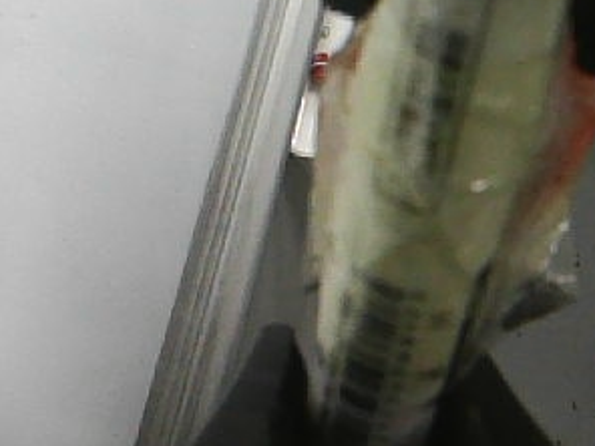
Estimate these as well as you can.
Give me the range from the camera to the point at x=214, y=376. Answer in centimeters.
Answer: 24.8
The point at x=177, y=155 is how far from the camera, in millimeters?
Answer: 247
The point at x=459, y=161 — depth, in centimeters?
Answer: 7.6
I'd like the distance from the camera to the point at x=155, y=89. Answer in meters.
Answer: 0.243
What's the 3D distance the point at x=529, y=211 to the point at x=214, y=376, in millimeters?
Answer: 174
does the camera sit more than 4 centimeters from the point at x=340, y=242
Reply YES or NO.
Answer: YES
